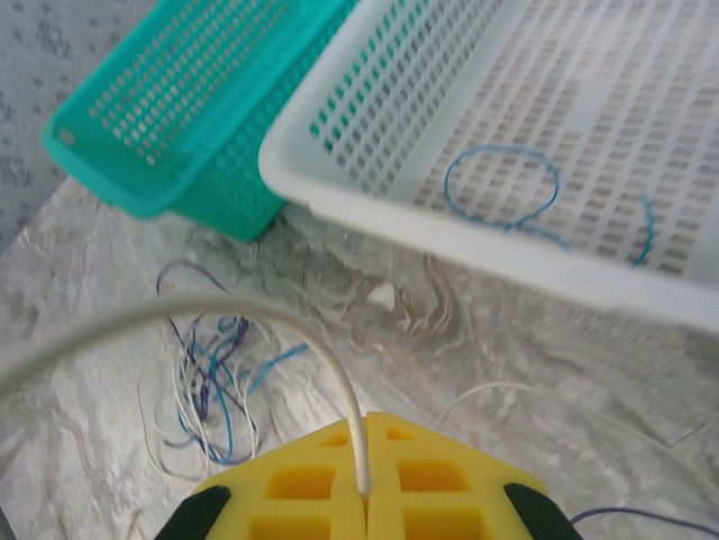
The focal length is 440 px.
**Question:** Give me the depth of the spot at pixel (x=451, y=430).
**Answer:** 243 mm

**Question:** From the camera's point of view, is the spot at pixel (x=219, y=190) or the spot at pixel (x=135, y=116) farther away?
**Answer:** the spot at pixel (x=135, y=116)

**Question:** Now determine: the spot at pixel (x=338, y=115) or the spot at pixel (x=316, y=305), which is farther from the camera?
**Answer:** the spot at pixel (x=316, y=305)

